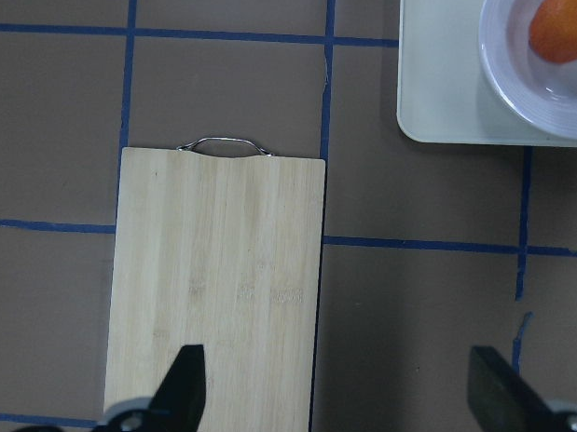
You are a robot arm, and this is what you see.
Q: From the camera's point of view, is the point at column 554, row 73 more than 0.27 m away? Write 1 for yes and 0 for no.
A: 1
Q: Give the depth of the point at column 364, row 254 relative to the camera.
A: 0.518 m.
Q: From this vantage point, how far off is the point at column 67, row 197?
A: 0.529 m.
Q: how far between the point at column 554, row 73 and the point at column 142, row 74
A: 0.475 m.
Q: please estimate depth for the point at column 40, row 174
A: 0.530 m.
